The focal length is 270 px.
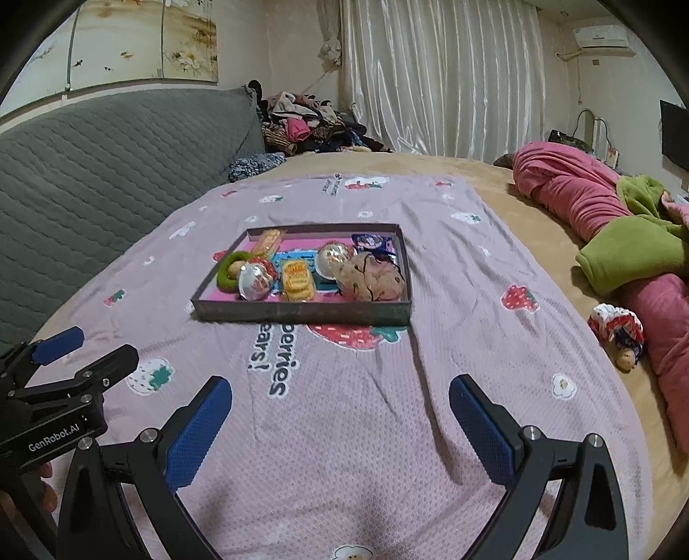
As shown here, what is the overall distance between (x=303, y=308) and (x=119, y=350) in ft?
0.722

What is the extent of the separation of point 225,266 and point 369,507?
397 mm

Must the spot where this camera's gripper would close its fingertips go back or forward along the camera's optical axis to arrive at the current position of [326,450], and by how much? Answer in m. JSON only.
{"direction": "forward", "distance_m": 0.061}

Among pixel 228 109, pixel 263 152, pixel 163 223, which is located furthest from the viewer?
pixel 263 152

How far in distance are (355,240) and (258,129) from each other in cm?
155.4

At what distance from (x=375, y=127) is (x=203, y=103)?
1.665 metres

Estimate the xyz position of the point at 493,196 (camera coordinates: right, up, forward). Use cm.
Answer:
(49.8, 34.5, 72.1)

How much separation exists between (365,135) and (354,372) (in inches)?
96.56

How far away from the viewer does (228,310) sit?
13.18 inches

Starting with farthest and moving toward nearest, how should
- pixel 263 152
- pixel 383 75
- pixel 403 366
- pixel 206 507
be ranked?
pixel 383 75 → pixel 263 152 → pixel 403 366 → pixel 206 507

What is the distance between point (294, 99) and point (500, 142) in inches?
82.29

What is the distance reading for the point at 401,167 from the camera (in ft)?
3.416

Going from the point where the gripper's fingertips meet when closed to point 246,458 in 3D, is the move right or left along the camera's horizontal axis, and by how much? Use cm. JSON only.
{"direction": "left", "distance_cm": 8.2}

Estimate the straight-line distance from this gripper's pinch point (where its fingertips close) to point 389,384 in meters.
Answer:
0.126

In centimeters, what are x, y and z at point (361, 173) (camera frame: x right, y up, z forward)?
(7.5, 49.4, 94.2)

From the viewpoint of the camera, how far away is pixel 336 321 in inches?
12.82

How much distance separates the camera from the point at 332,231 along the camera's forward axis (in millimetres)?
495

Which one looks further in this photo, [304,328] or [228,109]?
[228,109]

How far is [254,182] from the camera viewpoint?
0.932m

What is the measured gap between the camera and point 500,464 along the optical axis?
60 mm

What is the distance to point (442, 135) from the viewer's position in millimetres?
2066

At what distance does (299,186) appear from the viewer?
794mm

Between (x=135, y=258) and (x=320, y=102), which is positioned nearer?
(x=135, y=258)

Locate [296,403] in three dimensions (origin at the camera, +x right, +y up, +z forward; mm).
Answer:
(-42, -95, 231)

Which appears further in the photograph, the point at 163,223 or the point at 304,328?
the point at 163,223

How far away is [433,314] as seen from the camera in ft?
1.038

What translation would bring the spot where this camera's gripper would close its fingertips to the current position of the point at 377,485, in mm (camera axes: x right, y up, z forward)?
(26, -103, 35)
